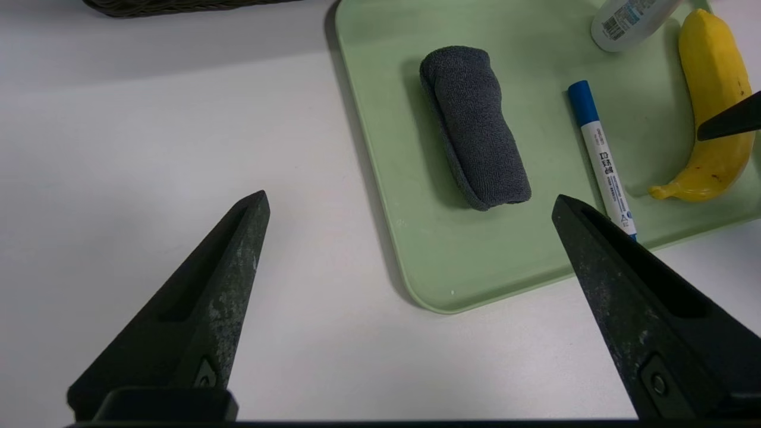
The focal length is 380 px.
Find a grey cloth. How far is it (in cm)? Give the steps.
Pixel: (461, 85)
Endpoints: (448, 47), (501, 203)
Span in pixels = √((501 - 448)² + (203 - 47)²) = 165 px
Actual span ≈ 12.4 cm
Depth = focal length · actual span / span in pixels = 380 · 12.4 / 165 = 28.6 cm
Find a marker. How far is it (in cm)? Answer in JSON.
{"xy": [579, 94], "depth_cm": 32.9}
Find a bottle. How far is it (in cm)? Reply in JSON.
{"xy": [627, 21], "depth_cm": 32.6}
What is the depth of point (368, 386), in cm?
26.5
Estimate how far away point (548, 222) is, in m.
0.314
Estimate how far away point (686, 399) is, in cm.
6.9
